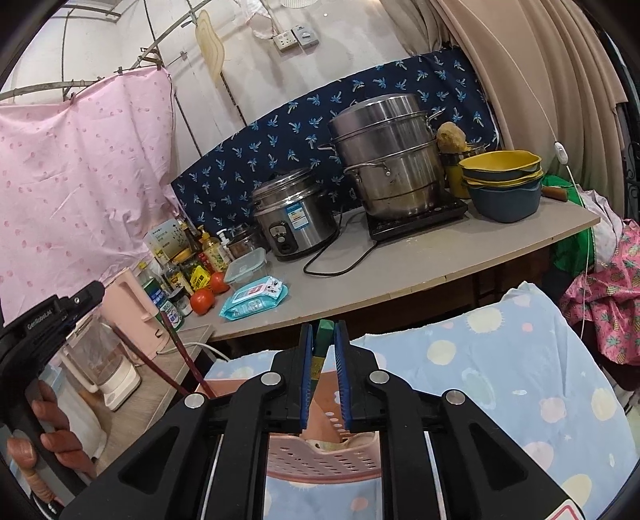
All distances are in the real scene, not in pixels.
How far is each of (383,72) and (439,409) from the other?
3.372 feet

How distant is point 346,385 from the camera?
0.236ft

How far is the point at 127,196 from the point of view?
2.509 ft

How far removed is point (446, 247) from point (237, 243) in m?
0.77

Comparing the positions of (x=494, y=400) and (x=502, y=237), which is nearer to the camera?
(x=494, y=400)

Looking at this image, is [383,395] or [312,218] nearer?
[383,395]

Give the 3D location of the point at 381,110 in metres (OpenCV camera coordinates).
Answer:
(0.139, -0.369, 0.480)

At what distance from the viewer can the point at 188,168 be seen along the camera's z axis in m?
0.97

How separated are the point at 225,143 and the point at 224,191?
224mm

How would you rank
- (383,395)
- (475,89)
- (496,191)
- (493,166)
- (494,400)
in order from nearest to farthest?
(383,395)
(494,400)
(496,191)
(493,166)
(475,89)

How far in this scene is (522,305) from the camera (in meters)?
0.31

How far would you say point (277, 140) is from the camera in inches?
34.62

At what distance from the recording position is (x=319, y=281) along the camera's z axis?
617mm

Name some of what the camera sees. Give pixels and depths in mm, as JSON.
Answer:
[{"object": "basket", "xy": [320, 460], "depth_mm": 174}, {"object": "chopsticks", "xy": [185, 357], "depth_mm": 232}, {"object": "green-handled utensil", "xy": [322, 344], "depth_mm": 109}]

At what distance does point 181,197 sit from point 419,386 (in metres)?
1.24

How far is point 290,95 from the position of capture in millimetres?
877

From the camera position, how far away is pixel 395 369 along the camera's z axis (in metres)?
0.33

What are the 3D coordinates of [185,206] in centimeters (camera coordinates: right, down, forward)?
(-68.1, -31.3, 107.9)
